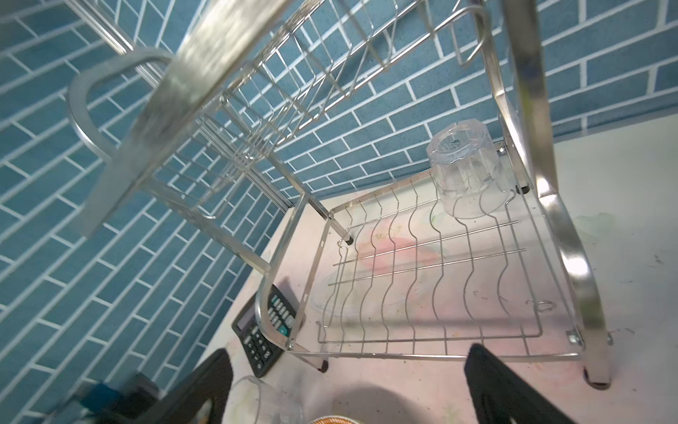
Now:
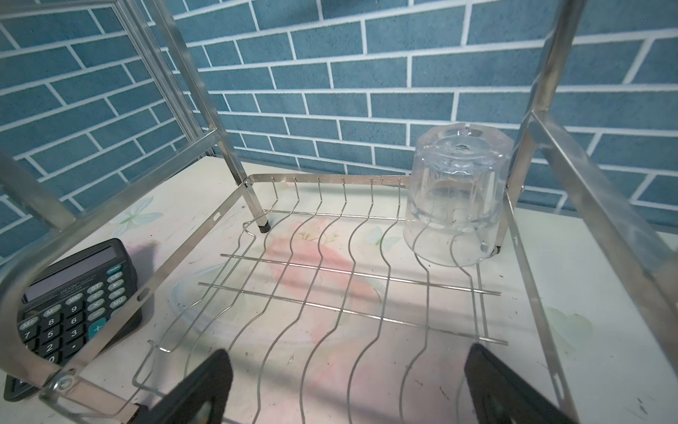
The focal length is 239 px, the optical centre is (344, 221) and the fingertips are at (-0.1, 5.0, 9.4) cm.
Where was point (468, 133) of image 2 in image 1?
[457, 131]
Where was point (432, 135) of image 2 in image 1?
[435, 141]
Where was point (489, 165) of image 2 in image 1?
[474, 147]
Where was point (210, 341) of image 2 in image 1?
[346, 319]
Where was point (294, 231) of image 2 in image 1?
[371, 235]
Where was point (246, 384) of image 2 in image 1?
[376, 333]
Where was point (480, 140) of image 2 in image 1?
[466, 133]
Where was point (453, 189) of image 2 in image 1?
[462, 165]
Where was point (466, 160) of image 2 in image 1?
[459, 151]
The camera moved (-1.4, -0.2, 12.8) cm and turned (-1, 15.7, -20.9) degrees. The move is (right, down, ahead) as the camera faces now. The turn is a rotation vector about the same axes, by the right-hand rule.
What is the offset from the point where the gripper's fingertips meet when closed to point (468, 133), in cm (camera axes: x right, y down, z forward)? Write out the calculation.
Match in image 1: (457, 131)
Lens distortion: small
Without the rotation = (457, 131) rotated by (1, -15.7, 20.9) degrees = (408, 166)
Shift in x = 408 - 468 = -60 px
Pixels from centre = 408 - 344 = 64 px
Depth = (focal length * move right - pixels from centre * move ahead) / shift = (239 * (-1.4) - 64 * 12.8) / (-60) = (-334.6 - 819.2) / (-60) = -1153.8 / (-60) = 19.2 cm
Right of the camera ~ 9.9 cm
Down from the camera ~ -6.7 cm
From the fingertips = (right, down, depth) - fingertips = (9.9, -6.7, 19.2) - (-0.1, 5.0, 9.4) = (10.0, -11.7, 9.8) cm
Is that point where the fingertips would close? no
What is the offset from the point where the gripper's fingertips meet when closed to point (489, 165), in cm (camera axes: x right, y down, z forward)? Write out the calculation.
Match in image 1: (474, 147)
Lens distortion: small
Without the rotation = (474, 147) rotated by (1, -15.7, 20.9) degrees = (416, 186)
Shift in x = 416 - 489 = -73 px
Pixels from centre = 416 - 344 = 72 px
Depth = (focal length * move right - pixels from centre * move ahead) / shift = (239 * (-1.4) - 72 * 12.8) / (-73) = (-334.6 - 921.6) / (-73) = -1256.2 / (-73) = 17.2 cm
Right of the camera ~ 10.4 cm
Down from the camera ~ -3.9 cm
From the fingertips = (right, down, depth) - fingertips = (10.4, -3.9, 17.2) - (-0.1, 5.0, 9.4) = (10.5, -8.9, 7.8) cm
Is that point where the fingertips would close? no
